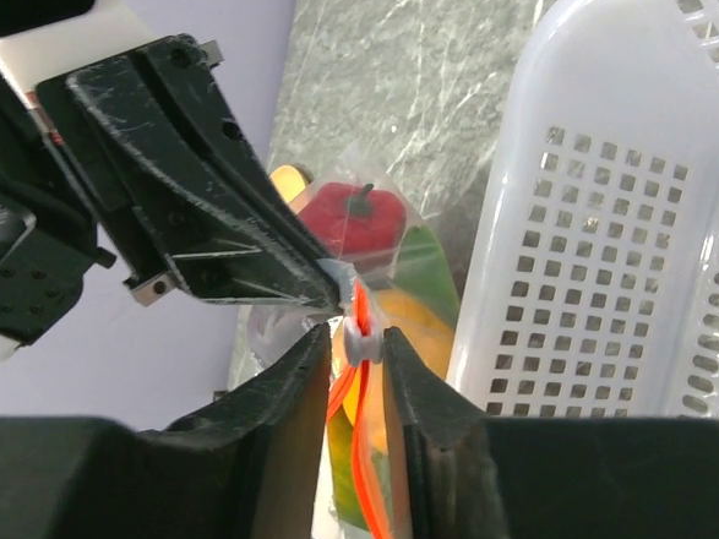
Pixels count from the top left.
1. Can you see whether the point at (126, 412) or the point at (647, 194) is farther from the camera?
point at (126, 412)
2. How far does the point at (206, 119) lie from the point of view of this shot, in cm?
18.3
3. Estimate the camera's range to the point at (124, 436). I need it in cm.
3.8
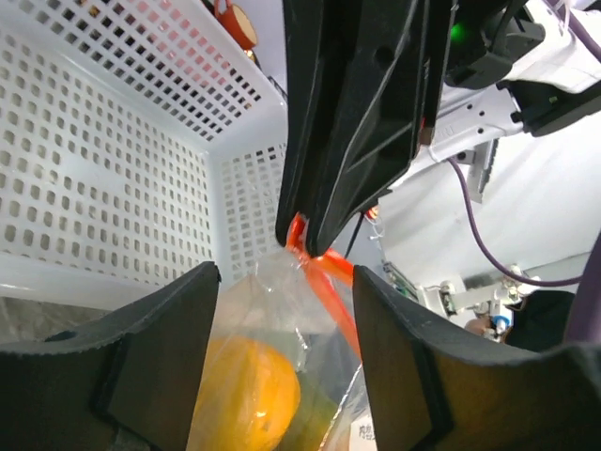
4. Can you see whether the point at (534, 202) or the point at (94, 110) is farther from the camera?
point at (534, 202)
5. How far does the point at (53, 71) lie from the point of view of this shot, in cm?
27.2
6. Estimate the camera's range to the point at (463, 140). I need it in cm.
48.3
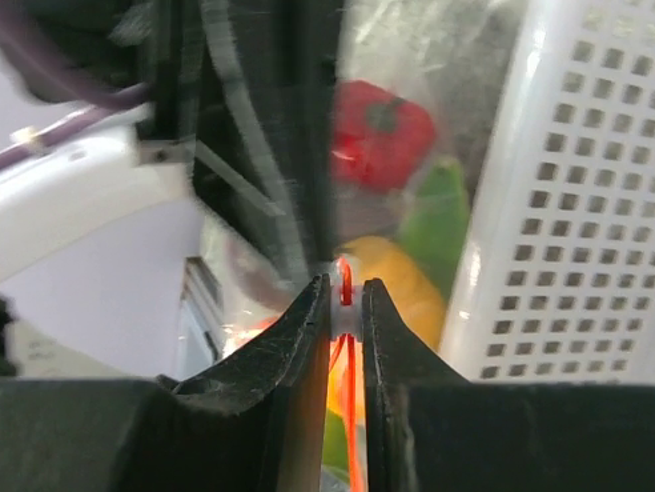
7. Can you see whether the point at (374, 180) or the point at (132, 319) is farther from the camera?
point at (132, 319)
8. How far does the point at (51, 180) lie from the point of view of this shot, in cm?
28.0
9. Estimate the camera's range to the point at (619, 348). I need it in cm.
22.5
